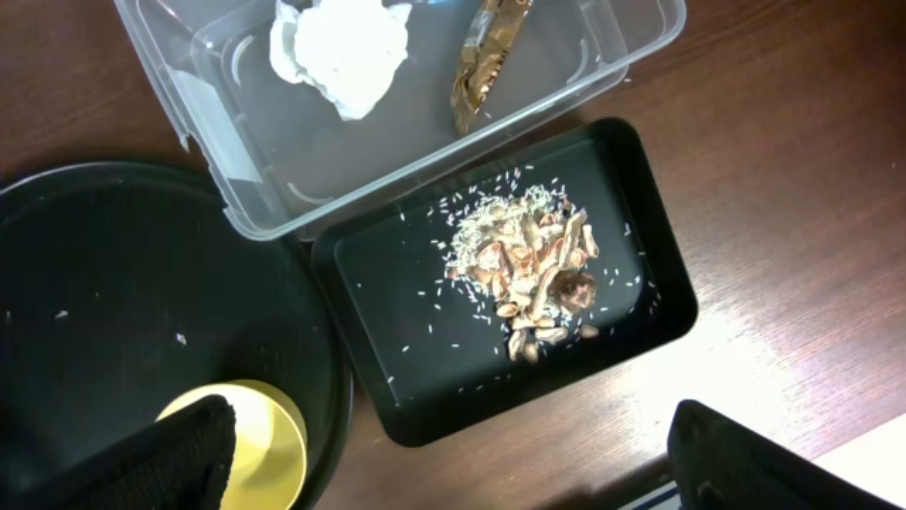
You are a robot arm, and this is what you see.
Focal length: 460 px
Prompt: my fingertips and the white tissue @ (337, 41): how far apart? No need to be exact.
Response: ~0.29 m

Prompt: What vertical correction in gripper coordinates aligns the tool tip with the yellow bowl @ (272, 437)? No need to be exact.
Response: 0.23 m down

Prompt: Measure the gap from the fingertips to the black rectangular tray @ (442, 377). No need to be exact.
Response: ~0.31 m

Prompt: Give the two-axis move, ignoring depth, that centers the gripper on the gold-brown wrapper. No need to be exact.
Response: 0.02 m right, 0.07 m up

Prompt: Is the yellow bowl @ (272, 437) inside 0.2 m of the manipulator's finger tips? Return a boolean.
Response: false

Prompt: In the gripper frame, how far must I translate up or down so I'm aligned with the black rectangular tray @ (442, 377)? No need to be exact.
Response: 0.19 m down

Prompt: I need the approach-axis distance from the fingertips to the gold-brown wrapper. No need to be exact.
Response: ~0.32 m

